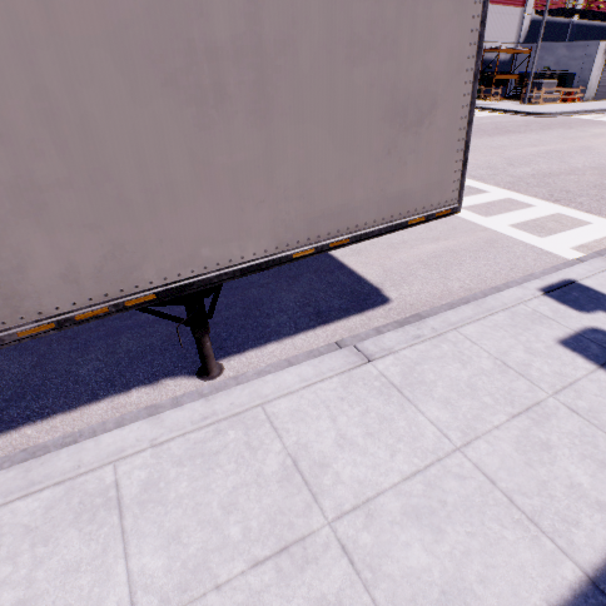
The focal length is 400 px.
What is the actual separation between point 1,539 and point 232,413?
1.71 m

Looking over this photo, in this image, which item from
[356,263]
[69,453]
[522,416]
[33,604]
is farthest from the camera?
[356,263]

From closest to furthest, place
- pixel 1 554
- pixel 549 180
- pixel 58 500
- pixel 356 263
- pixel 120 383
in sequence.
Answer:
1. pixel 1 554
2. pixel 58 500
3. pixel 120 383
4. pixel 356 263
5. pixel 549 180

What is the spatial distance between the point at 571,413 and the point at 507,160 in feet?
43.6

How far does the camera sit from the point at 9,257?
9.83ft

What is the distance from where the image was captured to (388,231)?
14.9 feet

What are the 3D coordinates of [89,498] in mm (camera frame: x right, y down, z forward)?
(-1549, 1419, 3119)

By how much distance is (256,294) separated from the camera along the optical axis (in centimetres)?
611

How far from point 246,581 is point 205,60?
11.7ft

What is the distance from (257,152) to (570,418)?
3.70 m

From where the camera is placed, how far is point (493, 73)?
1457 inches

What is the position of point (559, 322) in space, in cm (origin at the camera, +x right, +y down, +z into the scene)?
(321, 24, 489)

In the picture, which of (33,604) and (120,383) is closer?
(33,604)

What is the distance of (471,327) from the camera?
4839mm

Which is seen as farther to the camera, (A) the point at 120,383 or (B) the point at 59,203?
(A) the point at 120,383

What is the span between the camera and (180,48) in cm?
283

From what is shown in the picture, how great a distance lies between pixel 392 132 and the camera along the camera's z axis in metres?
3.97

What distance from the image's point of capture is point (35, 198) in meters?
2.89

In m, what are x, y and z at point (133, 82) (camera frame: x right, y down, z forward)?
(-1.20, -1.57, 2.80)

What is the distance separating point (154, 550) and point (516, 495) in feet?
8.46

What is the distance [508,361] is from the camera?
14.1 feet

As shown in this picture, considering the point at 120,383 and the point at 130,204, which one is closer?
the point at 130,204

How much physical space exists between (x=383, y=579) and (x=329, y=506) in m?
0.56
